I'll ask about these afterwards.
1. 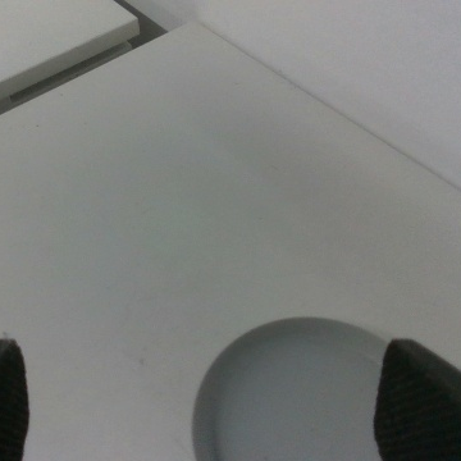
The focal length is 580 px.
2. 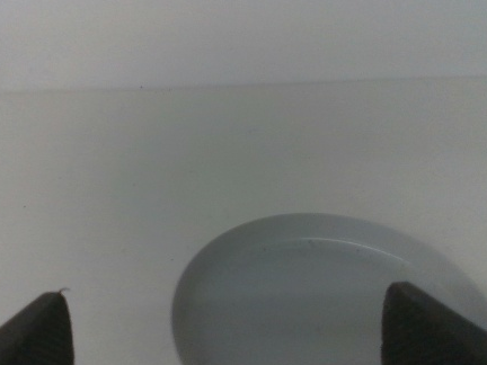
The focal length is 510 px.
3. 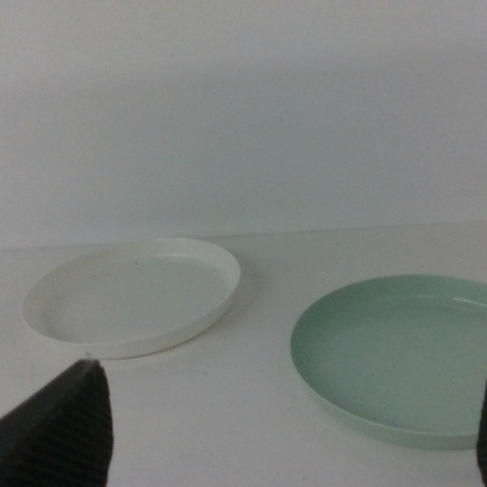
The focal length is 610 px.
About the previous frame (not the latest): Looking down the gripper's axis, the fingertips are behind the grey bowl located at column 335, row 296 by 6.9 inches.
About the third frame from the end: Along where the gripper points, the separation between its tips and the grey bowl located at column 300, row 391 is 11.5 inches.
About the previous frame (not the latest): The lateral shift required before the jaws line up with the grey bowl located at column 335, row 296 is 2.9 inches to the right.
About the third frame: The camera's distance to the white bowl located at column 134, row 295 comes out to 21.5 inches.
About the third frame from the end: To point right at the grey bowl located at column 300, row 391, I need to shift 3.8 inches to the right and 8.1 inches down.
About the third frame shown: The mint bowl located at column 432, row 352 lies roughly 13.2 inches from the fingertips.
